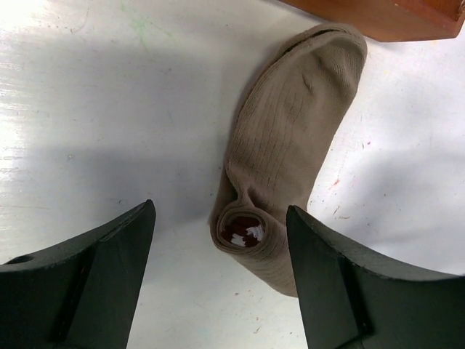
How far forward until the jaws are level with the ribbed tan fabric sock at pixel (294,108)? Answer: 6.3 centimetres.
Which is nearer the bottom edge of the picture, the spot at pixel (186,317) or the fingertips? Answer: The spot at pixel (186,317).
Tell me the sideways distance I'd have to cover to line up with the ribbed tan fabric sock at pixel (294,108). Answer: 4.4 centimetres right.
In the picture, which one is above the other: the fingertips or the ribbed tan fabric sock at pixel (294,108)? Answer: The ribbed tan fabric sock at pixel (294,108).
